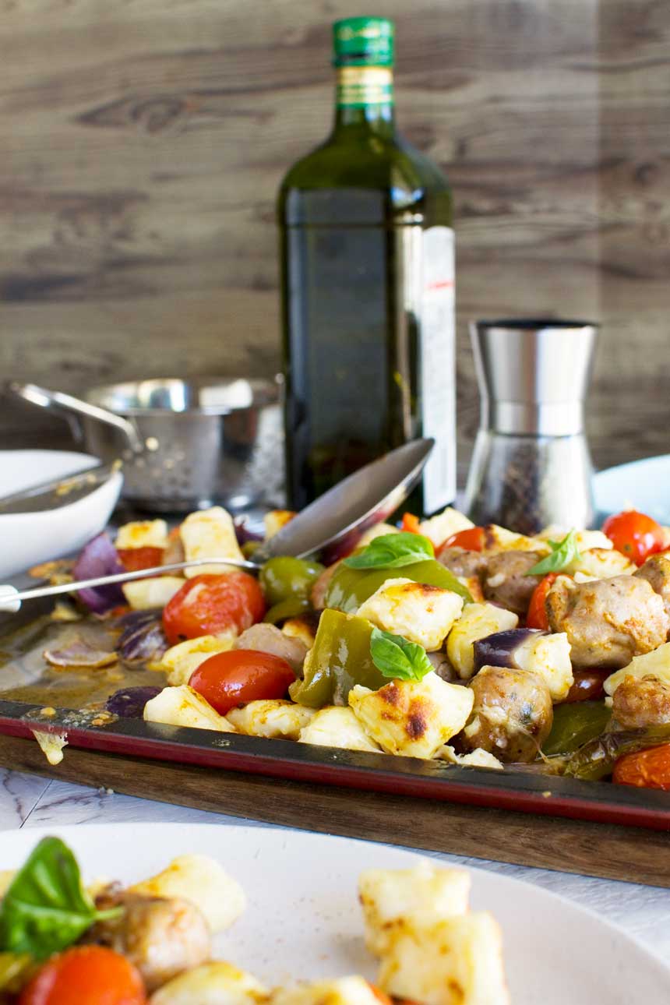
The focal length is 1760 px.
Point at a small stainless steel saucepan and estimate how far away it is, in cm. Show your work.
Location: (181, 437)
Opposite edges: (10, 389), (281, 457)
Apparent span = sqrt((281 - 10)^2 + (457 - 389)^2) = 279 px
Real span ≈ 15.7 cm
Depth = focal length * real span / apparent span = 1760 * 15.7 / 279 = 99.0 cm
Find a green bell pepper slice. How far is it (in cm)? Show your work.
Location: (371, 582)
Opposite edges: (327, 589), (454, 576)
Apparent span = sqrt((454 - 327)^2 + (589 - 576)^2) = 128 px
Real span ≈ 5.1 cm
Depth = focal length * real span / apparent span = 1760 * 5.1 / 128 = 70.1 cm
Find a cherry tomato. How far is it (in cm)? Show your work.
Location: (241, 678)
Opposite edges: (189, 683), (292, 672)
Apparent span = sqrt((292 - 189)^2 + (683 - 672)^2) = 104 px
Real span ≈ 3.9 cm
Depth = focal length * real span / apparent span = 1760 * 3.9 / 104 = 66.0 cm
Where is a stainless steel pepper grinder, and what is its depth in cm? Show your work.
Location: (531, 424)
Opposite edges: (527, 533), (535, 319)
Apparent span = sqrt((535 - 527)^2 + (533 - 319)^2) = 214 px
Real span ≈ 10.5 cm
Depth = focal length * real span / apparent span = 1760 * 10.5 / 214 = 86.4 cm
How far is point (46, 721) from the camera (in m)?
0.613
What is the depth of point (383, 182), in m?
0.892
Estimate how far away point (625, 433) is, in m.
1.169
